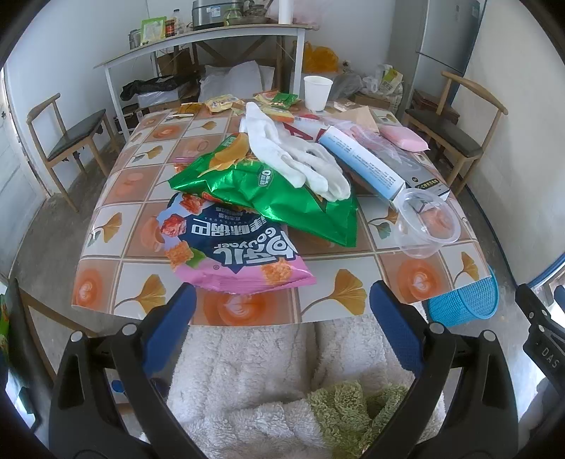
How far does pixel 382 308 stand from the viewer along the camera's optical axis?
0.303 ft

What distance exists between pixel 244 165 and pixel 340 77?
1.511 meters

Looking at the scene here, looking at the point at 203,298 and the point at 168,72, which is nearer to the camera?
the point at 203,298

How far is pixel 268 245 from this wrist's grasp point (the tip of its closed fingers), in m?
0.065

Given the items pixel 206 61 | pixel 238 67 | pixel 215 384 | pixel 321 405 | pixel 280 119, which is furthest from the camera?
pixel 206 61

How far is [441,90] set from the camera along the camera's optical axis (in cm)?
123.0

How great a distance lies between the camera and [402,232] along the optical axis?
0.221 m

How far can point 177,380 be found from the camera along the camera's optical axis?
159 millimetres

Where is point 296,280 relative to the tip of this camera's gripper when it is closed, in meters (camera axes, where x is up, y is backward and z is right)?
(-0.012, -0.050, 0.011)

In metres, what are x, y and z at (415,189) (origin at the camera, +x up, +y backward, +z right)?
(0.042, -0.225, 0.159)

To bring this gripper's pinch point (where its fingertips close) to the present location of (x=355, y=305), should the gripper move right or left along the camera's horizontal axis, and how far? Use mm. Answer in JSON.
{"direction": "right", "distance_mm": 69}

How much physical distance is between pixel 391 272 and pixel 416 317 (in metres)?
0.159

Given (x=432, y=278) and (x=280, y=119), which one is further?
(x=280, y=119)

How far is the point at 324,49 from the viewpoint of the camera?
1.392m

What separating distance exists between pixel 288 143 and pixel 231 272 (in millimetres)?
169

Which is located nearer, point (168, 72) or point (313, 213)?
point (313, 213)

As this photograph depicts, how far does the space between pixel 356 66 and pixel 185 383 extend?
2479mm

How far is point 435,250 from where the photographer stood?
7.73 inches

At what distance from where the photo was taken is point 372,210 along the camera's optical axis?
279 mm

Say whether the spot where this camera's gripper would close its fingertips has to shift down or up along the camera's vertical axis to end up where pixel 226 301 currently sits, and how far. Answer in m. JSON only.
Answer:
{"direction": "down", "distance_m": 0.037}

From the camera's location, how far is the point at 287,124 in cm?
31.1

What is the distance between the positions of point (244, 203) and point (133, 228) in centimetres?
16.2

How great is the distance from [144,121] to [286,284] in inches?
24.19

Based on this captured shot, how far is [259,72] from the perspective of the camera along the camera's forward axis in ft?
4.091

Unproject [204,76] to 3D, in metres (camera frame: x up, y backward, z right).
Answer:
(1.051, -1.201, -0.562)

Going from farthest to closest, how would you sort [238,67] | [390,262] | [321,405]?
1. [238,67]
2. [390,262]
3. [321,405]

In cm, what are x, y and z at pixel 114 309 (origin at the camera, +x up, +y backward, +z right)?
(-9.2, -16.8, -18.3)
